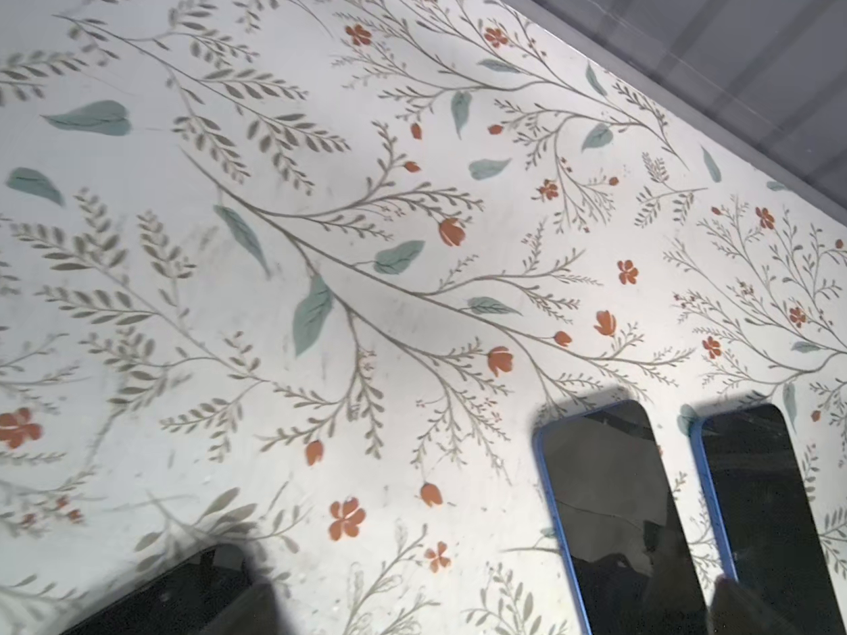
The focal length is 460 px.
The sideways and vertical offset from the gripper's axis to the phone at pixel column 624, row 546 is 6.9 centimetres right and 10.4 centimetres down.
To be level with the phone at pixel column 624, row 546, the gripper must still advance 10.3 centimetres.
